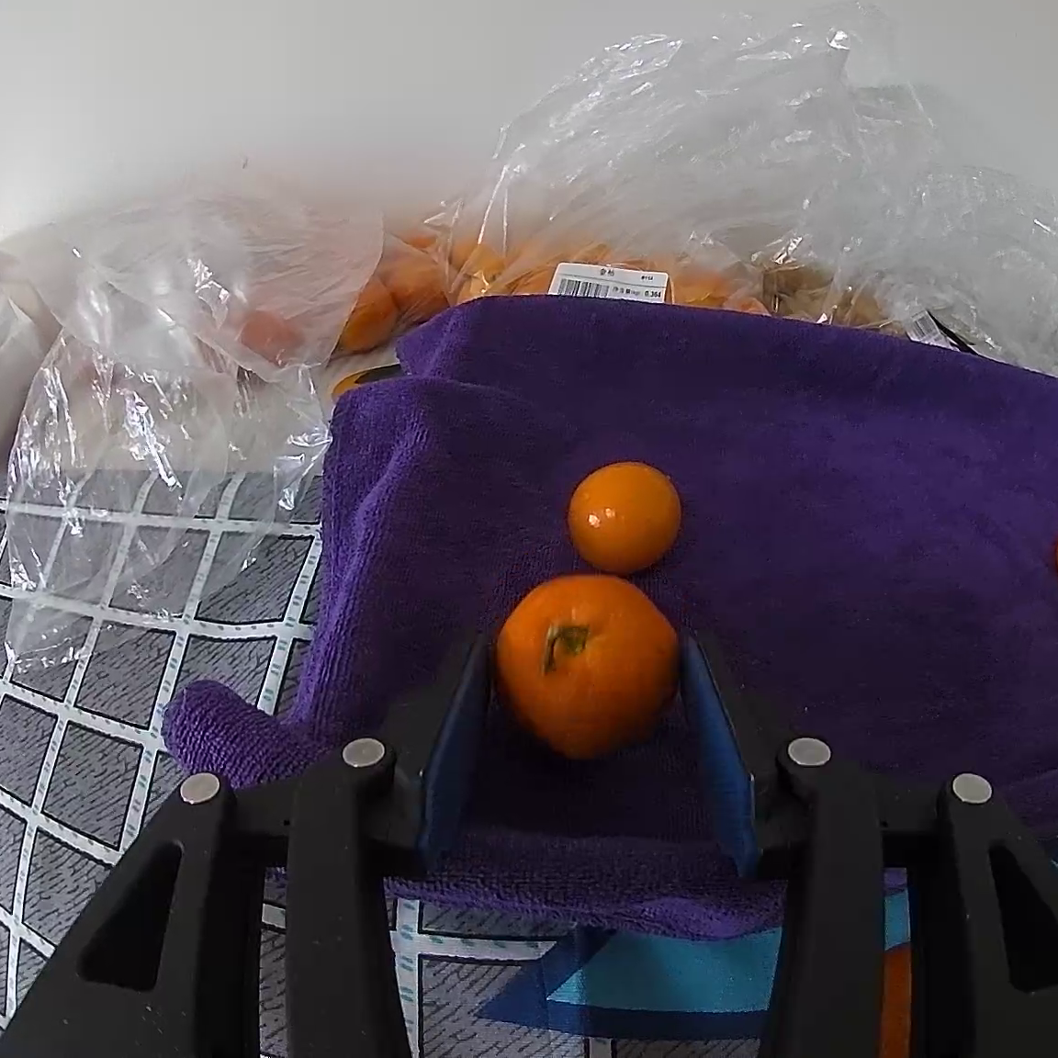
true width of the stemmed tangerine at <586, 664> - 3.8 cm
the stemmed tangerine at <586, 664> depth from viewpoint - 10.2 cm
